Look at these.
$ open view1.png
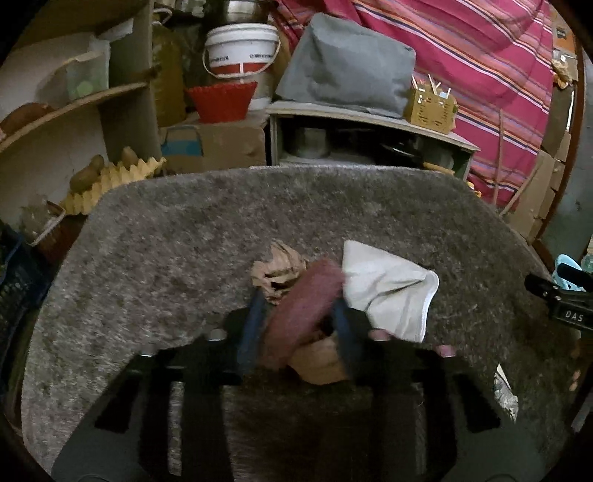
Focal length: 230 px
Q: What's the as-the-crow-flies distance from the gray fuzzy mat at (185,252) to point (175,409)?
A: In the real scene, the gray fuzzy mat at (185,252) and point (175,409) are separated by 16 cm, point to point.
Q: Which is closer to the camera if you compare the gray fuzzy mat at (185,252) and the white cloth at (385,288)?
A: Weighing the gray fuzzy mat at (185,252) against the white cloth at (385,288) for camera distance, the nearer is the white cloth.
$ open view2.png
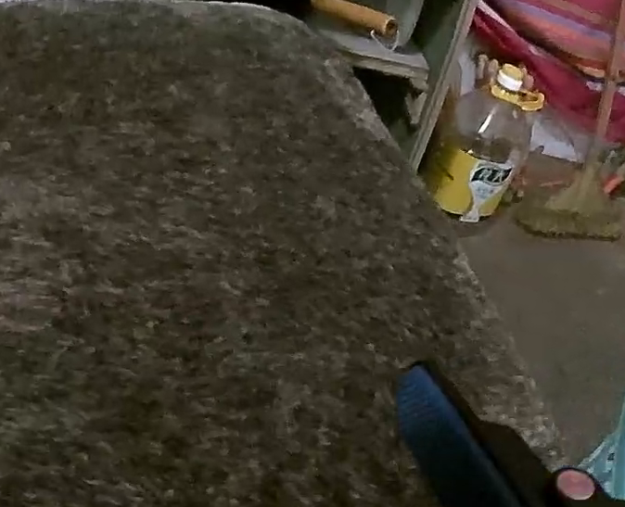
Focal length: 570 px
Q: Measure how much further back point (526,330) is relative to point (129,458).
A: Point (526,330) sits deeper in the scene than point (129,458), by 84 cm.
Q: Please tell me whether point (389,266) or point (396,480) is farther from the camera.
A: Of point (389,266) and point (396,480), the one sitting further away is point (389,266).
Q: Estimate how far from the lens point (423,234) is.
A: Seen from the camera, point (423,234) lies at a depth of 25 cm.
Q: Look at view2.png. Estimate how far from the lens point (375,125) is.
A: In camera coordinates, point (375,125) has a depth of 31 cm.
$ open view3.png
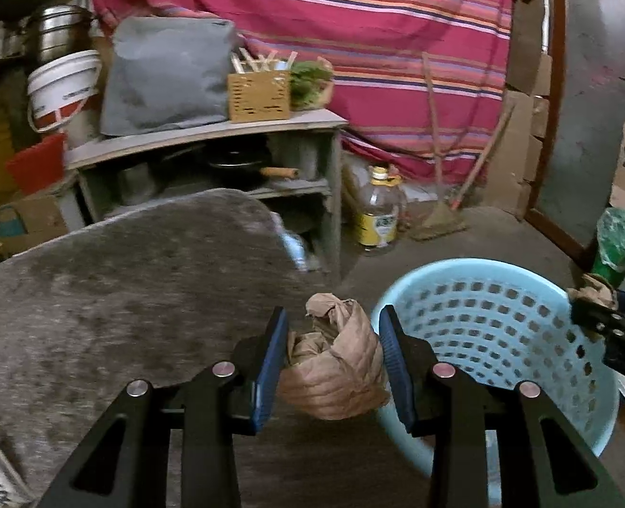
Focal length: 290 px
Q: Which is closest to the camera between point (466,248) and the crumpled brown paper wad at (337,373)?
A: Of point (466,248) and the crumpled brown paper wad at (337,373), the shallower in depth is the crumpled brown paper wad at (337,373).
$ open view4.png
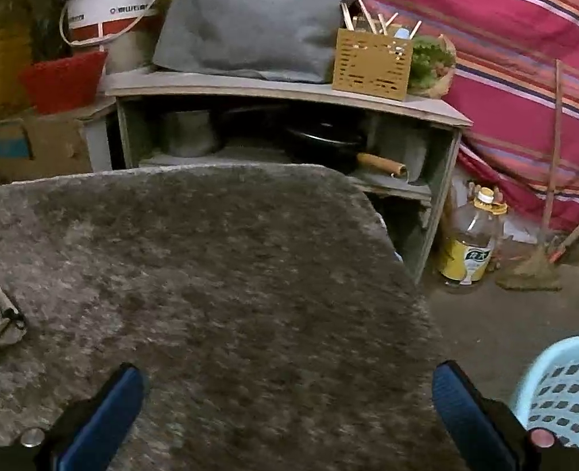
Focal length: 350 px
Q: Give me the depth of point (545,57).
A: In this image, the depth of point (545,57) is roughly 84 cm.
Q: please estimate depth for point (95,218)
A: From the viewpoint of this photo, point (95,218) is 32 cm away.
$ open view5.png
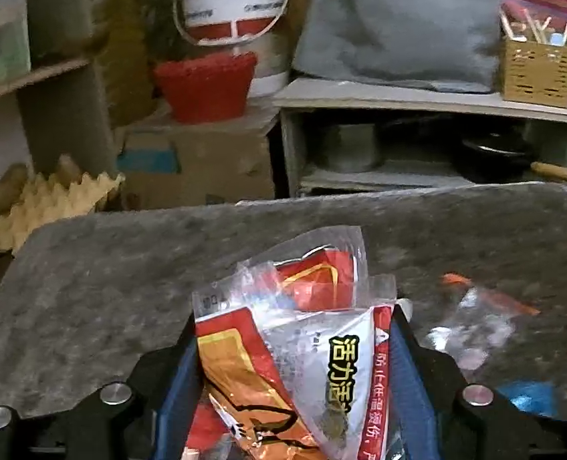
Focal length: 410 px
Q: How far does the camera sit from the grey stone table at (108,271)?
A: Relative to the camera, the grey stone table at (108,271) sits at a depth of 41 cm.
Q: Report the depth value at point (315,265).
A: Along the camera's viewing axis, point (315,265) is 11 cm out.
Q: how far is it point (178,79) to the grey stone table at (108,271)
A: distance from point (178,79) to the grey stone table at (108,271) is roughly 51 cm
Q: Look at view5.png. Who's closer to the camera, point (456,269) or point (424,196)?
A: Of point (456,269) and point (424,196), the shallower in depth is point (456,269).
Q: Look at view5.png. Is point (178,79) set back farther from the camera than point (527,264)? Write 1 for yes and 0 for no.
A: 1
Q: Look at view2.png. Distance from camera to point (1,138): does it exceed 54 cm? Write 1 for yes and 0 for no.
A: 0
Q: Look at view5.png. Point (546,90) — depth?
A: The camera is separated from point (546,90) by 69 cm.
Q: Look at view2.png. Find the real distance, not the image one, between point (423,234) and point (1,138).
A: distance from point (423,234) to point (1,138) is roughly 19 cm
